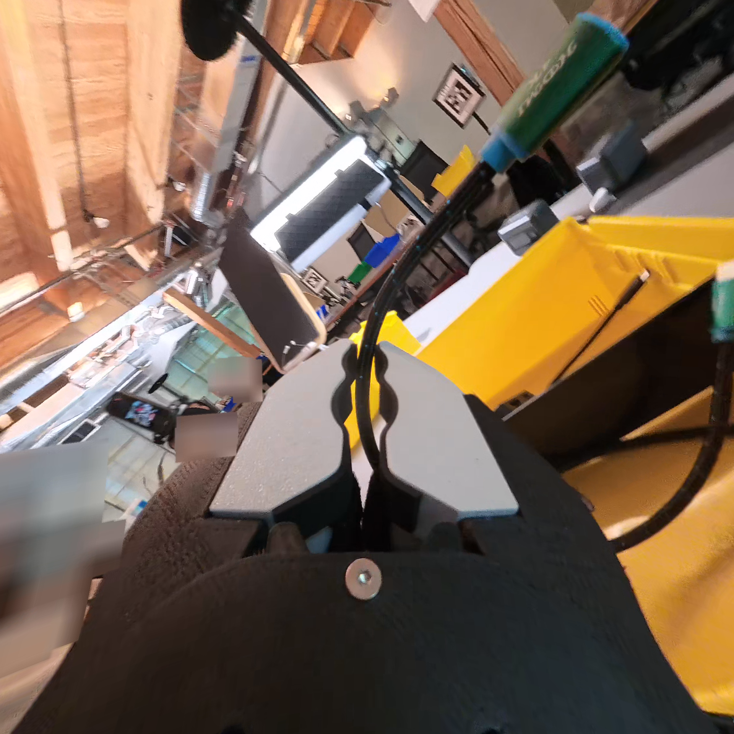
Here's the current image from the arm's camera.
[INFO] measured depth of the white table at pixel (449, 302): 28.0 in
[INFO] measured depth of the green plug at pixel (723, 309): 5.8 in
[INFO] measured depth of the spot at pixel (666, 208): 13.7 in
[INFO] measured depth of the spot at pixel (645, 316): 10.5 in
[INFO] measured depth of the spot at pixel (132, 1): 94.8 in
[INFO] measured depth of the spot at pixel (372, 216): 74.9 in
